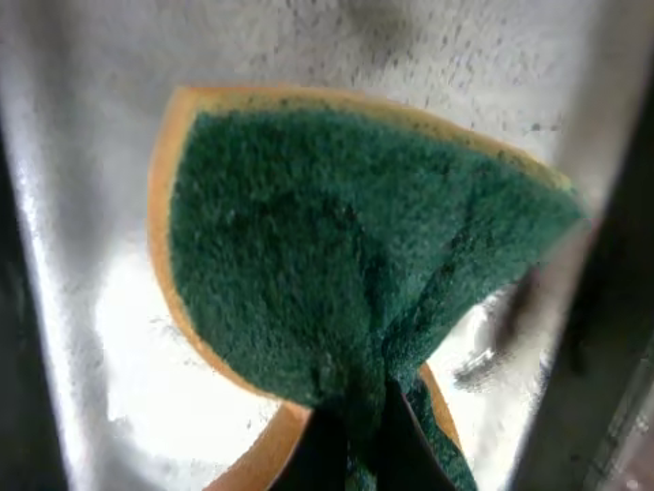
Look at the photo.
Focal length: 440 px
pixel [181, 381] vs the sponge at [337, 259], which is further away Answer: Farther: pixel [181, 381]
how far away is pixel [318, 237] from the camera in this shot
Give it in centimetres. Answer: Pixel [318, 237] sits about 8.4 centimetres away.
